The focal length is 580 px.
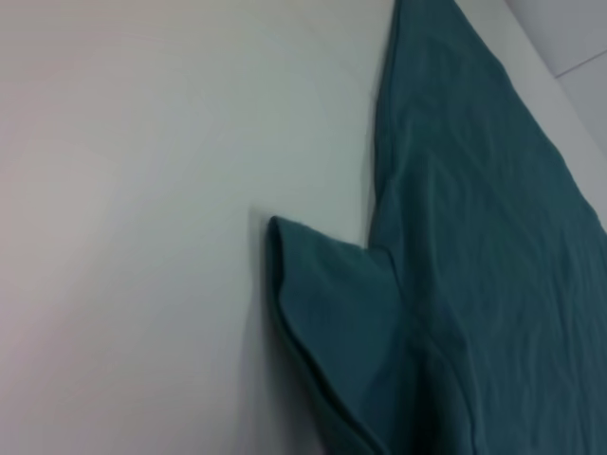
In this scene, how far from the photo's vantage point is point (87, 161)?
179mm

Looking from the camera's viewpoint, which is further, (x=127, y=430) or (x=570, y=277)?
(x=570, y=277)

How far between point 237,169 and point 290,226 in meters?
0.033

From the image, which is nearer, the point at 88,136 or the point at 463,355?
the point at 88,136

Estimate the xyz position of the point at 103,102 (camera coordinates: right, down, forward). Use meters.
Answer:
(-0.064, -0.043, 0.194)

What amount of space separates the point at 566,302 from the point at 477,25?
0.334m

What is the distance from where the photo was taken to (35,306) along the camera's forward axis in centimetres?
15.0

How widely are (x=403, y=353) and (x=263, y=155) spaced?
0.115 m

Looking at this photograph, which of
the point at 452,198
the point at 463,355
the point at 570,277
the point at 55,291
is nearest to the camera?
the point at 55,291

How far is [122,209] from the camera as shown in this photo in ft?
0.599

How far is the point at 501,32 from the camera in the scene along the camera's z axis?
74.3 centimetres

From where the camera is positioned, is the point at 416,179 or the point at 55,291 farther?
the point at 416,179

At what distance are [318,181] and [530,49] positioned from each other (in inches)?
28.08

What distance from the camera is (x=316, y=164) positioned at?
28.2 centimetres

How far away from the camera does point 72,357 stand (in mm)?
152

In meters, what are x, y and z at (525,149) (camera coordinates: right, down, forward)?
(0.234, -0.084, 0.596)

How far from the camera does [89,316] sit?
0.160 meters

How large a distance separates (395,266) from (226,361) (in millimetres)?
133

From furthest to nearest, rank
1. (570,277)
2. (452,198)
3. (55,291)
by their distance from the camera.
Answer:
1. (570,277)
2. (452,198)
3. (55,291)

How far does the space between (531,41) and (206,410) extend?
88.4 cm

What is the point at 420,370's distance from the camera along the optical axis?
277mm

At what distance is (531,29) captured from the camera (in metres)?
0.886

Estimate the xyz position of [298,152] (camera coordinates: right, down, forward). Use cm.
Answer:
(0.1, -3.8, 27.4)
